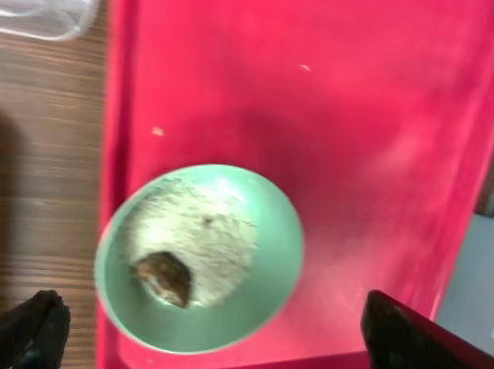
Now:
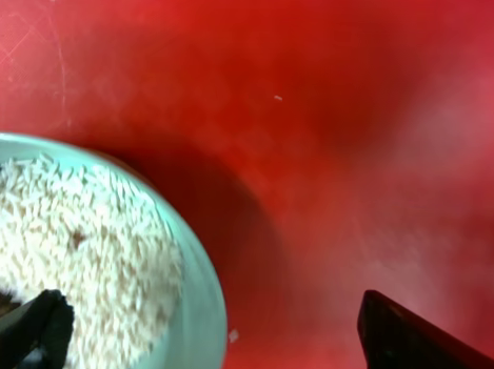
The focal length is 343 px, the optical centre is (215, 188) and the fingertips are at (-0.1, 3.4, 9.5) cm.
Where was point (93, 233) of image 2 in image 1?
[215, 218]
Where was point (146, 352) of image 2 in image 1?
[236, 289]
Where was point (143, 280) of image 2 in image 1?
[238, 245]
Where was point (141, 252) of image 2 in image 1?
[238, 230]
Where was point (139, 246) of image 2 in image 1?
[237, 226]
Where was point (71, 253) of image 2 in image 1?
[203, 229]
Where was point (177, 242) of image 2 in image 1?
[257, 224]
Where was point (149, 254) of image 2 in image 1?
[242, 231]
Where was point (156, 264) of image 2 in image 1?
[245, 236]
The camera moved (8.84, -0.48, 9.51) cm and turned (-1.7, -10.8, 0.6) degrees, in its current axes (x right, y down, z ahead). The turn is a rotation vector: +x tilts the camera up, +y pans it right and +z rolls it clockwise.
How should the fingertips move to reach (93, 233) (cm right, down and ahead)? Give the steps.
Same point in image 1: (215, 218)
Lens distortion: small
Corrected for the turn = (215, 218) rotated by (1.7, 10.8, -0.6) degrees = (281, 208)
Parallax in x = 281 - 93 = 188 px
Pixels from centre = 281 - 215 = 66 px
Depth = (focal length × move right - pixels from centre × move ahead) / parallax = (343 × 8.84 - 66 × 9.51) / 188 = (3032.12 - 627.66) / 188 = 2404.46 / 188 = 12.8 cm
Right of the camera = (x - centre x) × depth / focal length = (93 - 215) × 12.8 / 343 = -4.6 cm
Down from the camera = (y - centre y) × depth / focal length = (233 - 188) × 12.8 / 343 = 1.7 cm
Offset = (right, down, depth) - fingertips = (-4.6, 1.7, 12.8) - (-0.1, 3.4, 9.5) = (-4.5, -1.7, 3.3) cm
Between the fingers? no
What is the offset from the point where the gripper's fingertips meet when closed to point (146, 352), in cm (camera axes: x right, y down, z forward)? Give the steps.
Same point in image 1: (236, 289)
Lens distortion: small
Corrected for the turn = (236, 289) rotated by (1.7, 10.8, -0.6) degrees = (303, 280)
Parallax in x = 303 - 146 = 157 px
Pixels from centre = 303 - 215 = 88 px
Depth = (focal length × move right - pixels from centre × move ahead) / parallax = (343 × 8.84 - 88 × 9.51) / 157 = (3032.12 - 836.88) / 157 = 2195.24 / 157 = 14.0 cm
Right of the camera = (x - centre x) × depth / focal length = (146 - 215) × 14.0 / 343 = -2.8 cm
Down from the camera = (y - centre y) × depth / focal length = (352 - 188) × 14.0 / 343 = 6.7 cm
Offset = (right, down, depth) - fingertips = (-2.8, 6.7, 14.0) - (-0.1, 3.4, 9.5) = (-2.7, 3.3, 4.5) cm
Between the fingers? no
